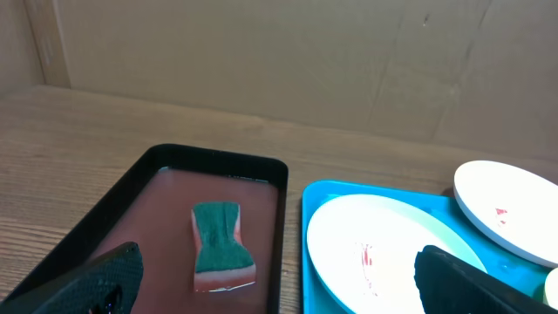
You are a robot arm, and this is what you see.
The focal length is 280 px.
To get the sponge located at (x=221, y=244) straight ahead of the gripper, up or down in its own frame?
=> down
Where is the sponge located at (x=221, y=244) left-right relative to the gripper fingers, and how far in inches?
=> left: 2.2 inches
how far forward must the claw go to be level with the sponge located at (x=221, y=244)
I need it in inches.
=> 5.3 inches
